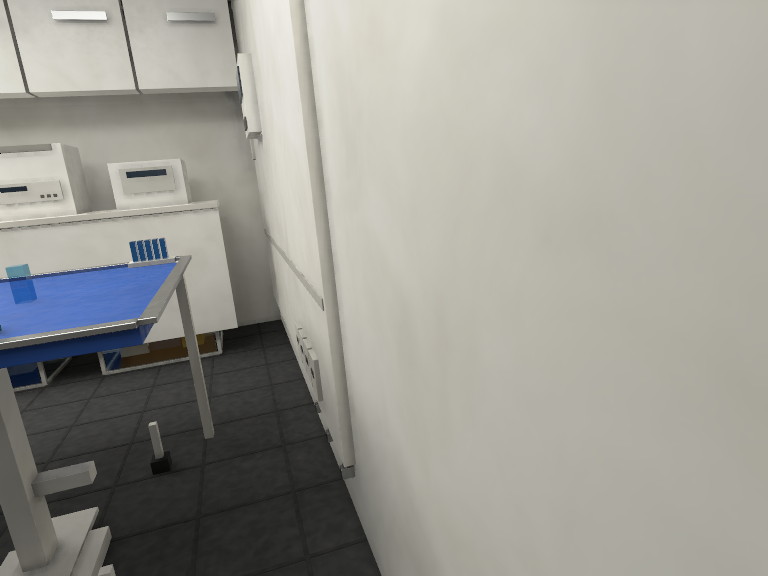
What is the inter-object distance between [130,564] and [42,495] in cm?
35.6

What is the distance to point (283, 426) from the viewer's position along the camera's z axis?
2317 millimetres

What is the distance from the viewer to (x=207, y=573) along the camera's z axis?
4.828 feet

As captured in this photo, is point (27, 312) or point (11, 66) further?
point (11, 66)

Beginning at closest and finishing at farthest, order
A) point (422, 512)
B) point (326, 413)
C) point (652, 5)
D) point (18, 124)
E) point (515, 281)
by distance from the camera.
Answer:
point (652, 5)
point (515, 281)
point (422, 512)
point (326, 413)
point (18, 124)

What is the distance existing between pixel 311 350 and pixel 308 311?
158mm

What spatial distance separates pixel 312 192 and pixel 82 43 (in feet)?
8.902

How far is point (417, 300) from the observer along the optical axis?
74.6 cm

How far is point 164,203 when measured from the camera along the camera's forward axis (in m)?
3.158

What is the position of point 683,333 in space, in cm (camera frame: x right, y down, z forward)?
(18.8, 2.9, 29.4)

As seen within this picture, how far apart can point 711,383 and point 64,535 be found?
201.3cm

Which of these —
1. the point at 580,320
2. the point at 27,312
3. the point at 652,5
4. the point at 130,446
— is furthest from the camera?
the point at 130,446

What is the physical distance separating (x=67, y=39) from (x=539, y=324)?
3.671 m

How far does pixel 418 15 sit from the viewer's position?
58.6 centimetres

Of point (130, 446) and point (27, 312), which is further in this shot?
point (130, 446)

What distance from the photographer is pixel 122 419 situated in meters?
2.535

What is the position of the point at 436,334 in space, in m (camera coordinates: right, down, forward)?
(0.077, 0.069, 0.691)

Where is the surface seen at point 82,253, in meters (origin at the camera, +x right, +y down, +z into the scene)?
(-1.884, -0.216, 2.929)

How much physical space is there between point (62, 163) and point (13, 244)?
571 mm

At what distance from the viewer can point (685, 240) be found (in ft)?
0.929

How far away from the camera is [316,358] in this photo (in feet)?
5.755

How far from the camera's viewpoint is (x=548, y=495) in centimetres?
47.0

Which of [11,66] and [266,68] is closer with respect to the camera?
[266,68]
